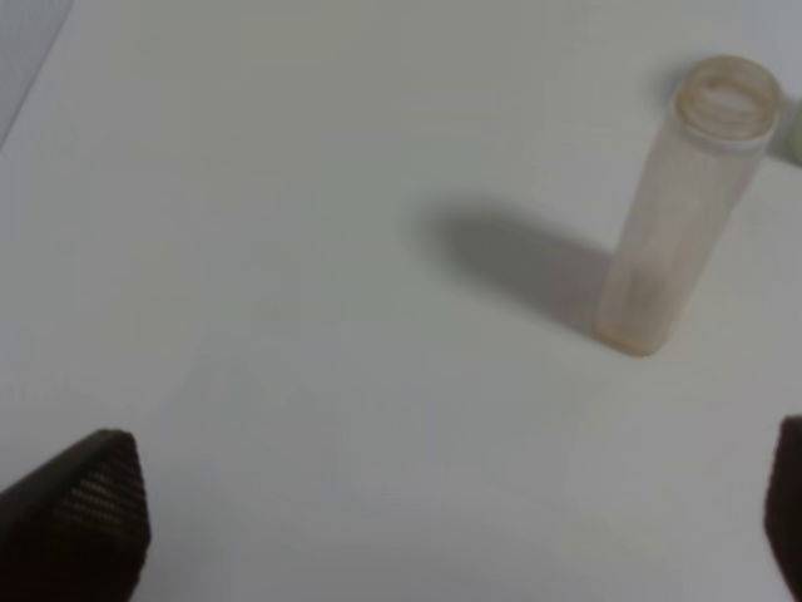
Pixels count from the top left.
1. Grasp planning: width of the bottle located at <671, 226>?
1.5 inches
